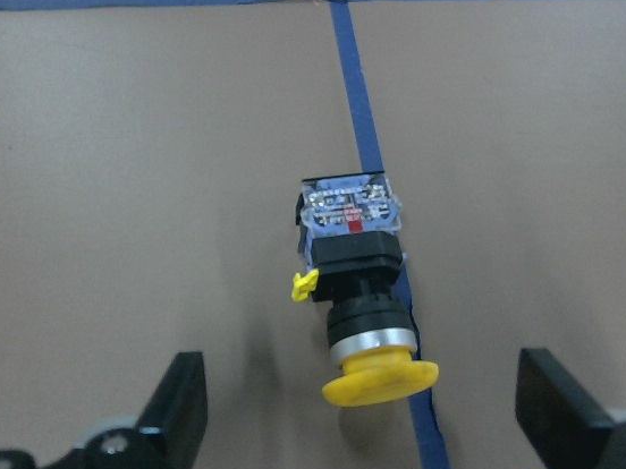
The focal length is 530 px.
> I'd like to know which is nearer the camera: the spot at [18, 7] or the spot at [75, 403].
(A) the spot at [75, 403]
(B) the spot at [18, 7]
(A) the spot at [75, 403]
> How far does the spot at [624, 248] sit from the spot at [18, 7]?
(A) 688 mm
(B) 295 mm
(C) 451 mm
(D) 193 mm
(B) 295 mm
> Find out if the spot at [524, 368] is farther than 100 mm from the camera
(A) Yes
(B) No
(A) Yes
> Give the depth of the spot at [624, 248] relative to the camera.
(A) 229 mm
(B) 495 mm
(A) 229 mm
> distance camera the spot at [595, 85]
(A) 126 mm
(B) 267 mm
(B) 267 mm
